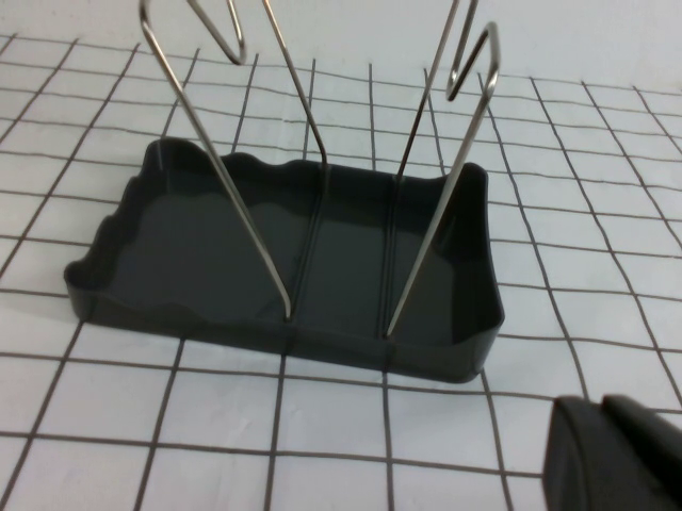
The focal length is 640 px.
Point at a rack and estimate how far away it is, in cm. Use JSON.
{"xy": [214, 245], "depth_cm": 37.3}
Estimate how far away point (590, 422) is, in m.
0.103
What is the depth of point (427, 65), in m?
0.574
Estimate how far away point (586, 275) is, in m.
0.401
